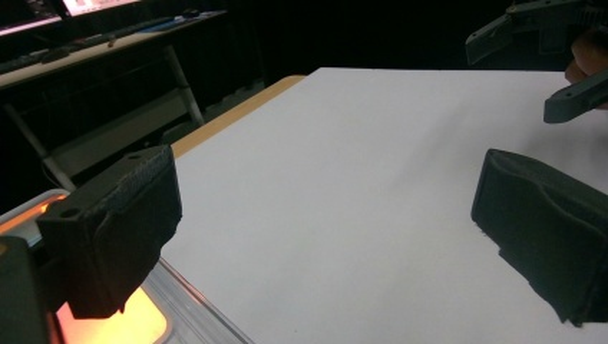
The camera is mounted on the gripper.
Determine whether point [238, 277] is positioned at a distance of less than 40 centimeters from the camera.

Yes.

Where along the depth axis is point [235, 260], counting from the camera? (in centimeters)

Around 27.6 centimeters.

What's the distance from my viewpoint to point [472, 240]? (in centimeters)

Around 24.6 centimeters.

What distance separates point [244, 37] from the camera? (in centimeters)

Around 245.4 centimeters.

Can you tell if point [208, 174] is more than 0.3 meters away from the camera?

Yes.

